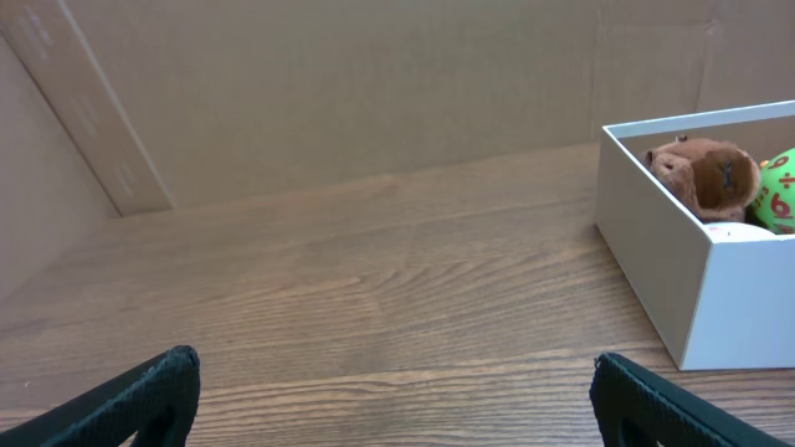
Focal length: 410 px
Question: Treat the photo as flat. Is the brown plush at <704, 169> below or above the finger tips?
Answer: Above

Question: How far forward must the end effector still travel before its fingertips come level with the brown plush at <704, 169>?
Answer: 19.4 cm

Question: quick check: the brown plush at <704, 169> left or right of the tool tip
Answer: Right

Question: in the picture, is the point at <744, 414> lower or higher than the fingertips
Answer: Lower

